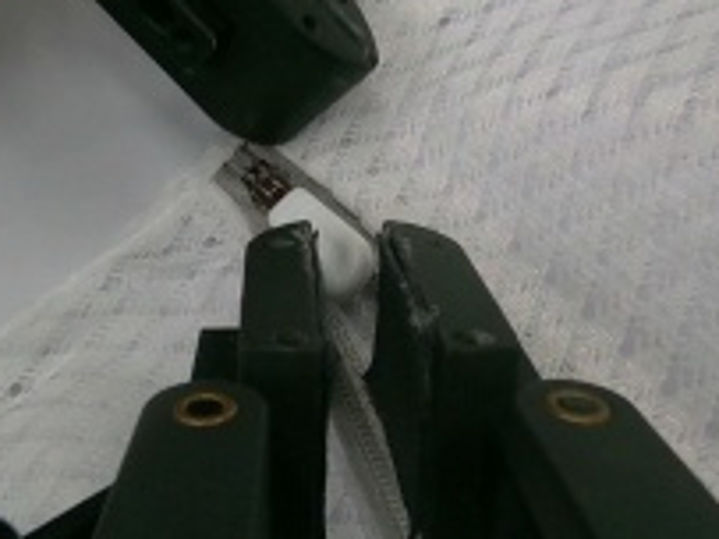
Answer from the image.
Relative to the camera, is point (430, 352) nearer than point (54, 214)? (Y/N) Y.
Relative to the camera, is point (387, 47) nearer than point (695, 143)? (Y/N) N.
Relative to the camera, is point (12, 101) nearer than point (497, 242)? (Y/N) N.
